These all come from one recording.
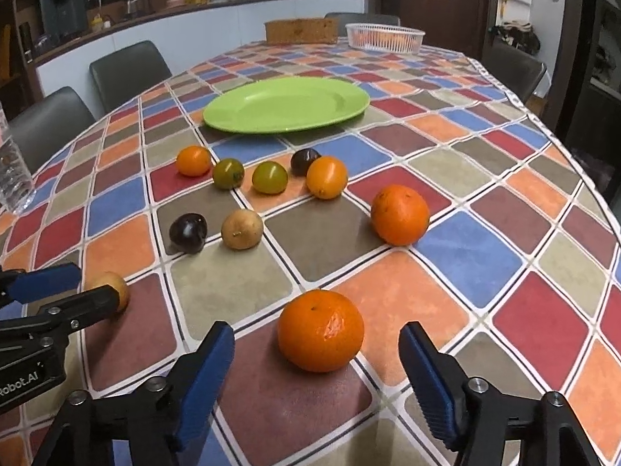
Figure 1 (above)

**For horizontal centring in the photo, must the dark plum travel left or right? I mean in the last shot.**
right

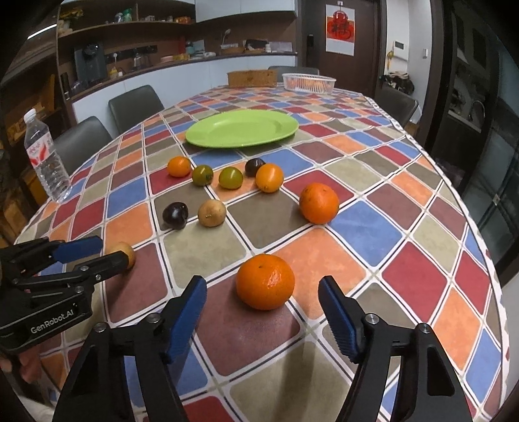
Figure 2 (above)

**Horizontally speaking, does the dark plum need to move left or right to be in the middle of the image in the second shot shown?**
right

